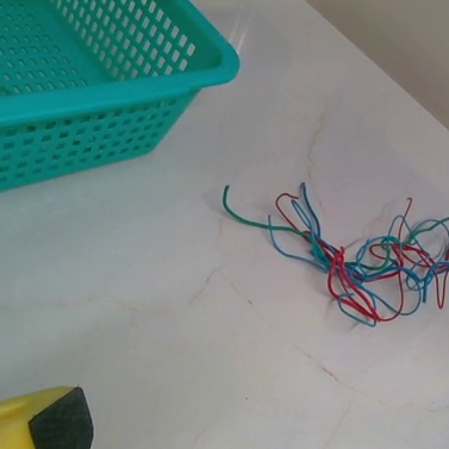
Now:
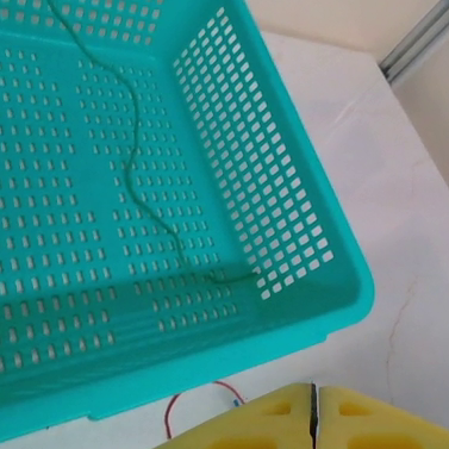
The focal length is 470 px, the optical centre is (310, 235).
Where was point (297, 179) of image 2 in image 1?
out of view
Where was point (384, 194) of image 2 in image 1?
[277, 48]
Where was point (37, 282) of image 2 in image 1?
out of view
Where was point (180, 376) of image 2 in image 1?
[23, 106]
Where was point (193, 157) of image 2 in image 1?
[56, 29]
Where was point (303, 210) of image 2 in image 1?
[158, 20]
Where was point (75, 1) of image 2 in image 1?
out of view
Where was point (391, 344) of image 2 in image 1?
[310, 160]
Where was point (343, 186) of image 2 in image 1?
hidden
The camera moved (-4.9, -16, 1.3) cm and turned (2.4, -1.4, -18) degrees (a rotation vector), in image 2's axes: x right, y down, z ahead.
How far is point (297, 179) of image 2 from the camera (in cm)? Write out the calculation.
Same point in image 1: out of view, so can't triangulate
Depth by eye ≈ 36.1 cm
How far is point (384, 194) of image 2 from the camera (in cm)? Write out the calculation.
Same point in image 1: (277, 48)
Lens distortion: small
With the camera's turn undone = (277, 48) rotated by (-2.4, 1.4, 18) degrees = (344, 71)
Disparity in y = 71 - 194 = -123 px
Pixels from centre = 71 - 235 = -164 px
Depth = (focal length × move down - pixels from centre × move ahead) / disparity = (470 × (-16) - (-164) × 1.3) / (-123) = (-7520 - (-213.2)) / (-123) = -7306.8 / (-123) = 59.4 cm
